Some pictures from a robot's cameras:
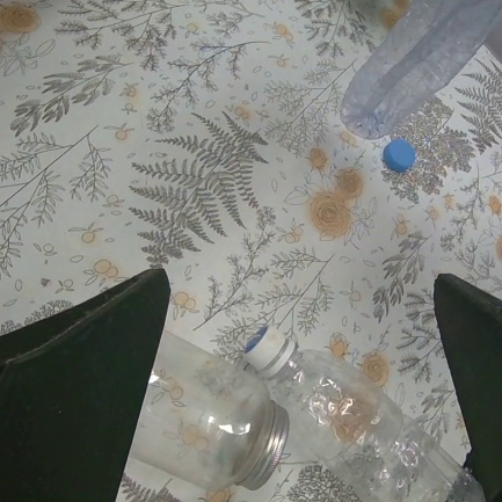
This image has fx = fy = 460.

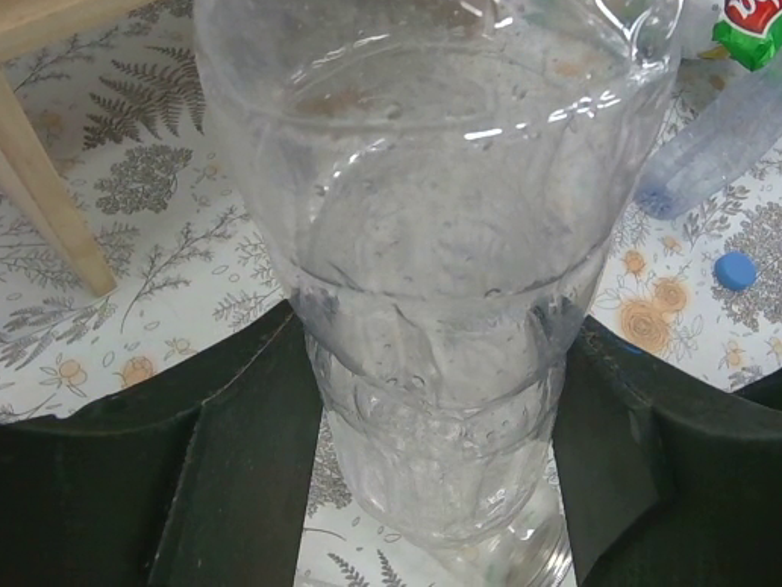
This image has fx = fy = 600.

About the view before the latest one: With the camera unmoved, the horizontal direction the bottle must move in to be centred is left.
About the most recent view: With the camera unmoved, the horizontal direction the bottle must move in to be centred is left.
